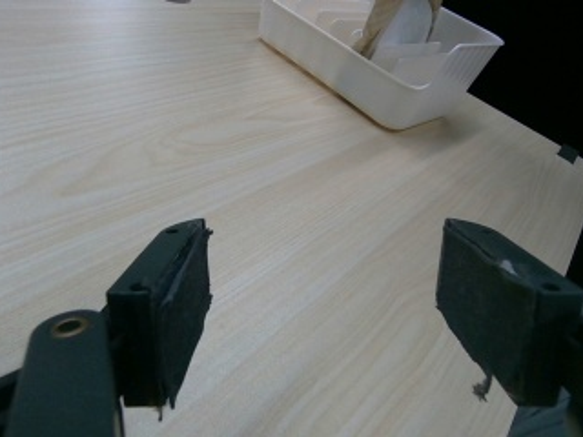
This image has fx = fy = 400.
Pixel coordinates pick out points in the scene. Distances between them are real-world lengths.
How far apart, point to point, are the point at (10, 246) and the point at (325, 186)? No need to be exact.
approximately 8 inches
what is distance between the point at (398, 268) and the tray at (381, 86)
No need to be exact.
approximately 7 inches
